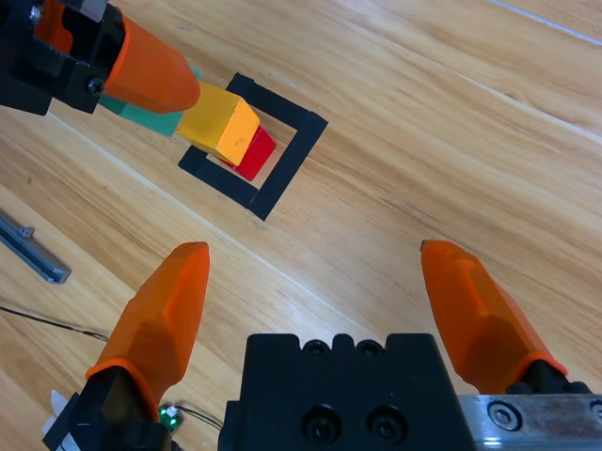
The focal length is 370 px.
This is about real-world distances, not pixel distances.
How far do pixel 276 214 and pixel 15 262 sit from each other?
10.83 inches

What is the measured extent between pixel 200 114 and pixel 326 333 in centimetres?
19.2

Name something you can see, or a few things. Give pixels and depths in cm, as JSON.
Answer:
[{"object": "tape square", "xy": [293, 155], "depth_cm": 32.2}]

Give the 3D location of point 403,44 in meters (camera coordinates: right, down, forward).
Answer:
(0.088, -0.162, 0.313)

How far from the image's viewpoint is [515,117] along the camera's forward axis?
288mm

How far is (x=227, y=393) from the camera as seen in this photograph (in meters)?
0.309

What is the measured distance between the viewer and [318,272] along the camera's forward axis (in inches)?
12.03

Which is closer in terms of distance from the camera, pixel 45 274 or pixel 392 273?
pixel 392 273

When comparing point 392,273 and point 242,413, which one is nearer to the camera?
point 242,413

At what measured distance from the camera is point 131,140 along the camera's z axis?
358 mm

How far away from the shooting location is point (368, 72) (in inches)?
12.46

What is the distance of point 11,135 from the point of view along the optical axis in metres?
0.388

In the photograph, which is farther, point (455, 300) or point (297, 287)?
point (297, 287)

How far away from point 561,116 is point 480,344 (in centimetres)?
26.0

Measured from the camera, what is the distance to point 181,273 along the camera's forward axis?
4.50 inches

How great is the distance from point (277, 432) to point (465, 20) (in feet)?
1.149

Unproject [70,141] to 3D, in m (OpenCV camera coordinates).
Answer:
(-0.235, -0.094, 0.372)

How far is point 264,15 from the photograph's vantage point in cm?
34.4
